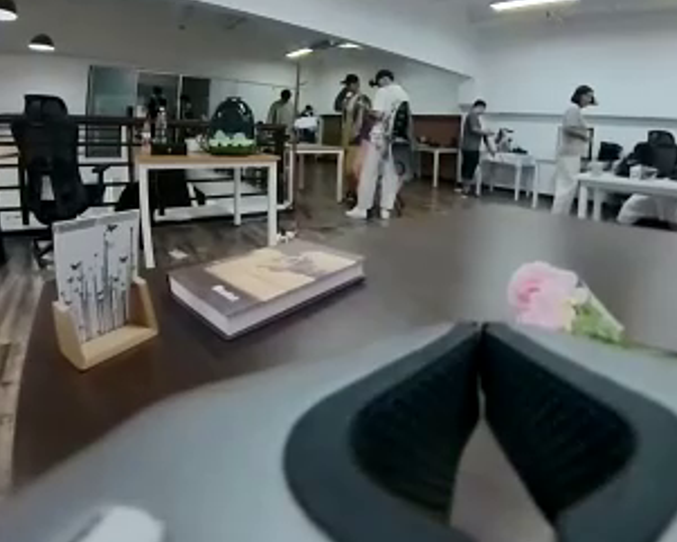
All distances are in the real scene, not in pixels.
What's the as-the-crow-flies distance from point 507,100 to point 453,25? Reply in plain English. They're about 5.1 feet apart.
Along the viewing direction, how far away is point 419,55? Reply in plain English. Roughly 13.5 feet from the viewpoint.
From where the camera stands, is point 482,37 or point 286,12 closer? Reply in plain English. Point 286,12.
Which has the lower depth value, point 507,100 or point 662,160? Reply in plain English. The nearer one is point 662,160.
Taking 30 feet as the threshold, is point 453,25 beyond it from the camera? no
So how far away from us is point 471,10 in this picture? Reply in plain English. It's 13.6 feet away.
